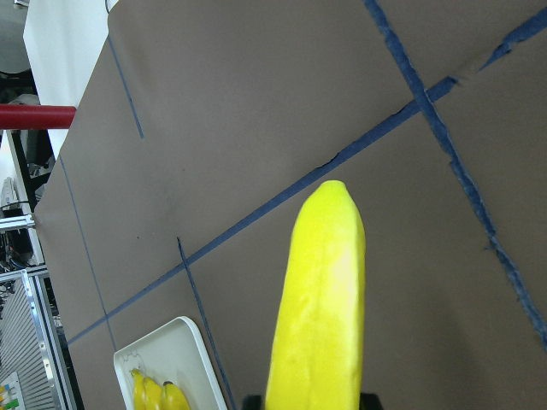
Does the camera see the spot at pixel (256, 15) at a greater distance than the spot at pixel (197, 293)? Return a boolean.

false

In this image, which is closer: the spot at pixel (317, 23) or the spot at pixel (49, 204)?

the spot at pixel (317, 23)

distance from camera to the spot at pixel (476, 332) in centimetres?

27.6 cm

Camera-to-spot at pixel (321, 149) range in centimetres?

35.4 cm

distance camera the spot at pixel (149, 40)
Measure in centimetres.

54.9 cm

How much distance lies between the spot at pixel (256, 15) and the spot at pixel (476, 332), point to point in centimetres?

33.9 cm

